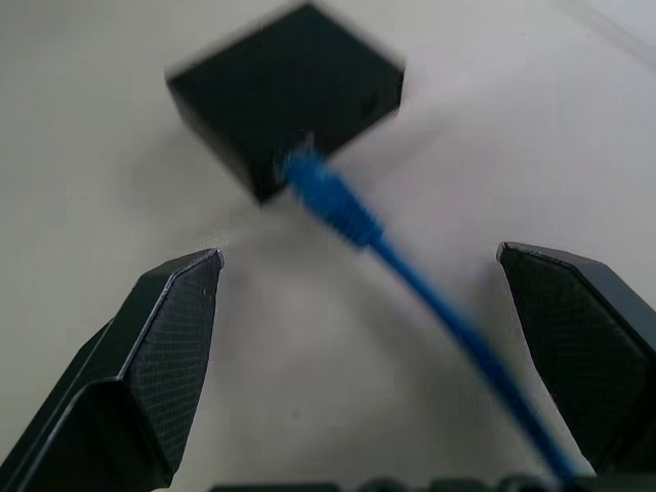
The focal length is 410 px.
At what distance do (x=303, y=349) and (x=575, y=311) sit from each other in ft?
0.192

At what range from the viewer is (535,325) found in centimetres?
8.6

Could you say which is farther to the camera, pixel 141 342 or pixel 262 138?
pixel 262 138

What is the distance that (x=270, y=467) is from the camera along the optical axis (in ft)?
0.282

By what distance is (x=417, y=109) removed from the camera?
0.132m

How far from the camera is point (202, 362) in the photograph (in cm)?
8.2

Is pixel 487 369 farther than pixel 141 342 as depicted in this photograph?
Yes

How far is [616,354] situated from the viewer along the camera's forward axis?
0.203 ft

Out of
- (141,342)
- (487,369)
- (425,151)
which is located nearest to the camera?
(141,342)

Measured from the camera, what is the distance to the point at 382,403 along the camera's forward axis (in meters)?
0.093

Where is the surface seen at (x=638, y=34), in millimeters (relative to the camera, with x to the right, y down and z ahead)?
(115, -77, 145)

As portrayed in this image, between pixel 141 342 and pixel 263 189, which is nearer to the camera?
pixel 141 342

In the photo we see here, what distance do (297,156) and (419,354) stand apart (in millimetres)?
58

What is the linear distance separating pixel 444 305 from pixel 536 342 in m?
0.020

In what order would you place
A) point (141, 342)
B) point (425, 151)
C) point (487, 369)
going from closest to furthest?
1. point (141, 342)
2. point (487, 369)
3. point (425, 151)

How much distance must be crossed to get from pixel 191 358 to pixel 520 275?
73mm

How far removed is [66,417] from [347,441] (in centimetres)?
5.8

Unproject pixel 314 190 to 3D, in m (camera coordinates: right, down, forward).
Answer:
(-0.002, -0.014, 0.099)

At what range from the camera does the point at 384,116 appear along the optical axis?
0.421 feet

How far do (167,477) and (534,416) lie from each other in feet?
0.236

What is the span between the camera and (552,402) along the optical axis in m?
0.087

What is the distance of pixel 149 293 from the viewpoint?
0.233 feet

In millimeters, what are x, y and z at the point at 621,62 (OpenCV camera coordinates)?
(105, -64, 140)
